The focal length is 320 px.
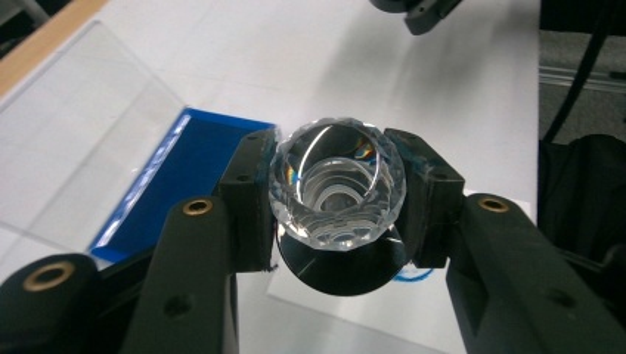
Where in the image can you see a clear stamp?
[337, 189]

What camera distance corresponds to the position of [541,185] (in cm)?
30.1

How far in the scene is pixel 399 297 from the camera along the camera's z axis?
190 mm

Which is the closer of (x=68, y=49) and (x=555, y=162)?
(x=68, y=49)

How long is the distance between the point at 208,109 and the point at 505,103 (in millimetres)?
251

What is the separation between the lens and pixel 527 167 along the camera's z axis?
0.23 m

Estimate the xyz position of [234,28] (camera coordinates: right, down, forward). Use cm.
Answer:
(-8.7, -16.3, 35.0)

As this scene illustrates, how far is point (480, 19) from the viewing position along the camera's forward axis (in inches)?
12.26

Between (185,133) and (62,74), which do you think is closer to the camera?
(62,74)

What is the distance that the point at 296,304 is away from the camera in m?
0.19

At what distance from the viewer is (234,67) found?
0.32 meters

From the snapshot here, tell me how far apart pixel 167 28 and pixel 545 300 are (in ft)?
1.37

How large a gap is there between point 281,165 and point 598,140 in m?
0.36

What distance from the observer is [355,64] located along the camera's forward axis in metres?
0.30

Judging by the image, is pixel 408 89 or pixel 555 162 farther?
pixel 555 162

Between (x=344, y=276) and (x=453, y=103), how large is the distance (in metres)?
0.21

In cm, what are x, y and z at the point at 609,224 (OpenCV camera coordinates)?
(23.2, 3.7, 24.9)

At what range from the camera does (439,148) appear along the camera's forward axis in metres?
0.24
